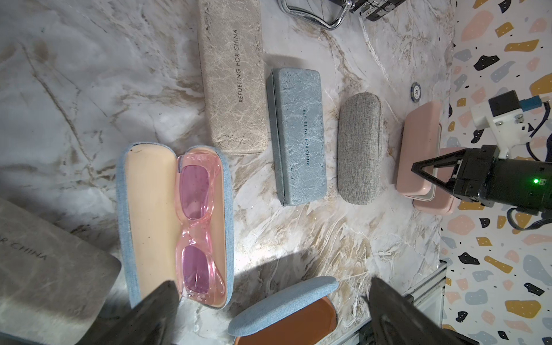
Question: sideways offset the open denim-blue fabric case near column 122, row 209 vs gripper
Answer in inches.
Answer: 4.6 in left

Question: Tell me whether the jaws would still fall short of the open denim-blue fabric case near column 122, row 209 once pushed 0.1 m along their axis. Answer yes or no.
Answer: No

